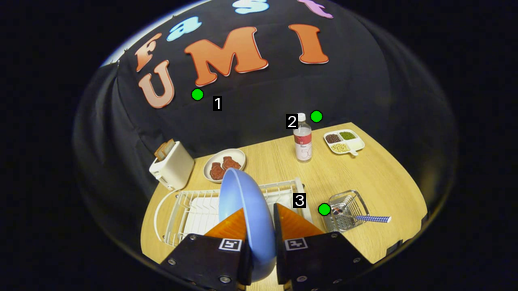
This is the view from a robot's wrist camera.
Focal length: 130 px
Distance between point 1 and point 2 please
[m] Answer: approximately 0.602 m
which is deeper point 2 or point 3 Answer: point 2
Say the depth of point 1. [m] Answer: approximately 0.522 m
